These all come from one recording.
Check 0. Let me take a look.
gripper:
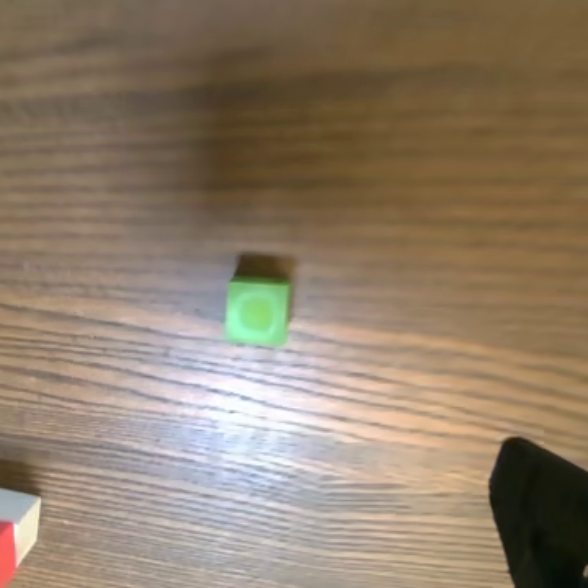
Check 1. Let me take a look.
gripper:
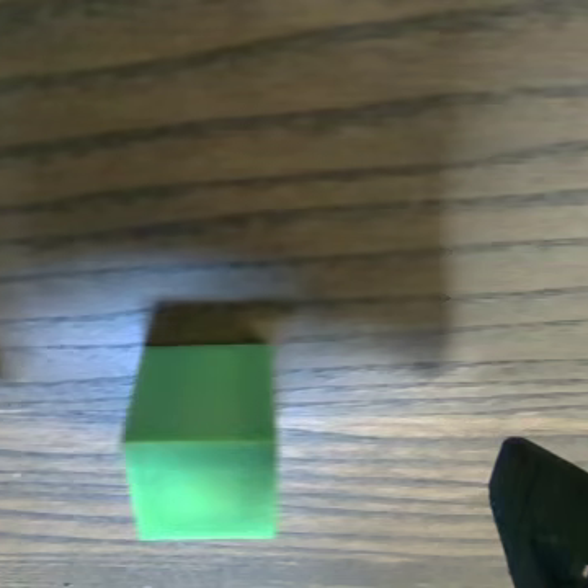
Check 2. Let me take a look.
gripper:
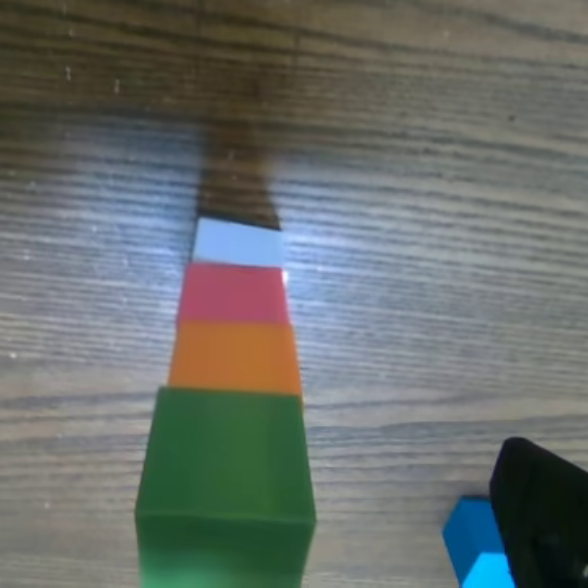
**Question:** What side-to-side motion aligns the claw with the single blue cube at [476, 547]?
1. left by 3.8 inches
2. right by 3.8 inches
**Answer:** 2. right by 3.8 inches

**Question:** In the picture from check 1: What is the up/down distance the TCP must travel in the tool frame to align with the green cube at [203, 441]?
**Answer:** Up by 0.5 inches

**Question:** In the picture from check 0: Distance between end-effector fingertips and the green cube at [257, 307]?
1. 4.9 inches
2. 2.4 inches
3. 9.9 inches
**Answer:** 1. 4.9 inches

